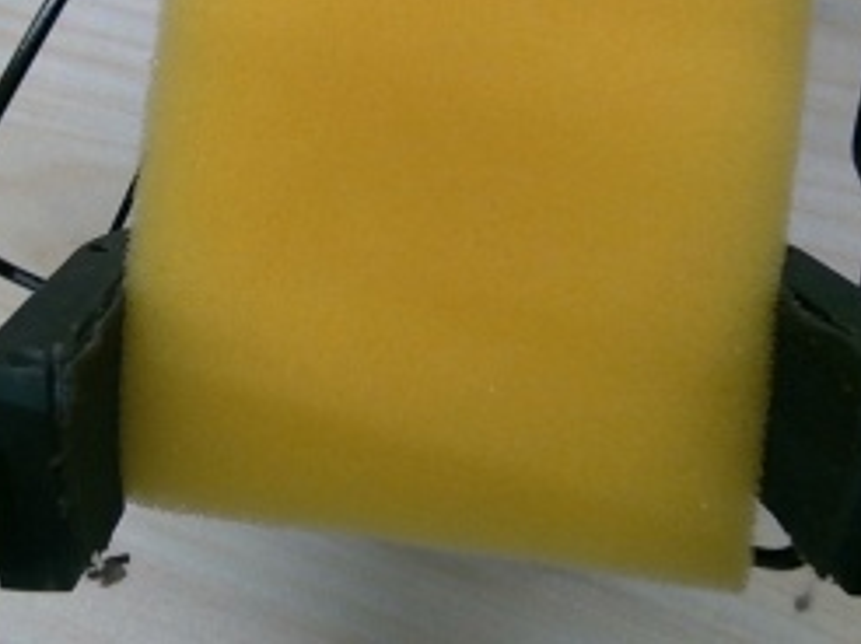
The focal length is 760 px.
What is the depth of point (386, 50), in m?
0.077
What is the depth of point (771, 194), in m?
0.077
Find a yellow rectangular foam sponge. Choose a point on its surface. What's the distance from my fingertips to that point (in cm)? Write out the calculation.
Where the fingertips would meet: at (418, 282), depth ≈ 11.2 cm
Yellow rectangular foam sponge: at (470, 131), depth ≈ 7.7 cm
Ahead = object depth − fingertip depth = 7.7 − 11.2 = -3.5 cm
Right of the fingertips ≈ 0.2 cm
Down from the fingertips ≈ -1.8 cm
Total distance = √(ahead² + right² + down²) = √((-3.5)² + 0.2² + (-1.8)²) = 3.9 cm
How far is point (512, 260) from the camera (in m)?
0.077
